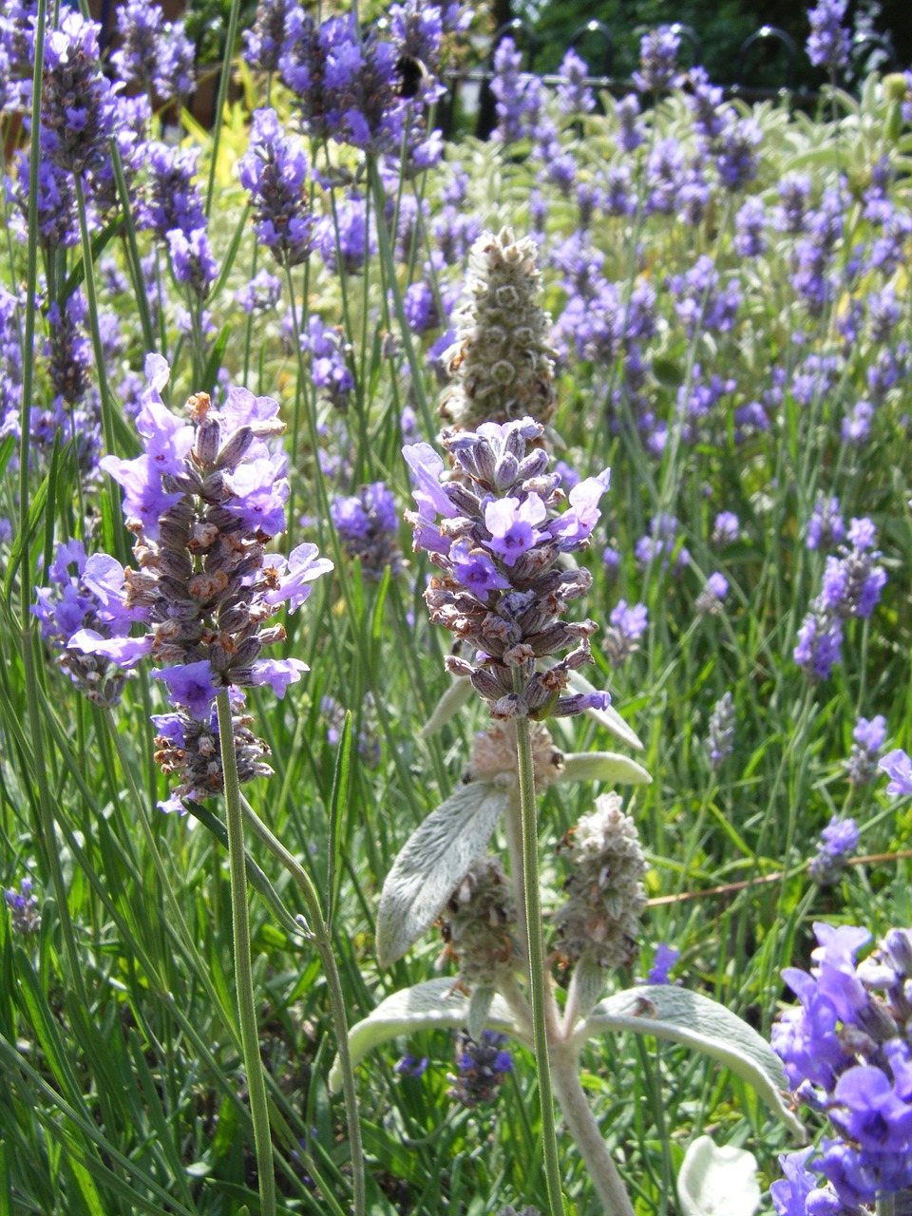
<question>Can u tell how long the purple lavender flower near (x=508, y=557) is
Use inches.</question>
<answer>1.6 in</answer>
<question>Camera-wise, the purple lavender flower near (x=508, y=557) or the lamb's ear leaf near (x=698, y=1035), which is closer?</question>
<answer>the purple lavender flower</answer>
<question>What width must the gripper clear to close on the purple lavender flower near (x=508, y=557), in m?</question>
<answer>0.021 m</answer>
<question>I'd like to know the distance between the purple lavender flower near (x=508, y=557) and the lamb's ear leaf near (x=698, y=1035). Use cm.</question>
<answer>11.8 cm</answer>
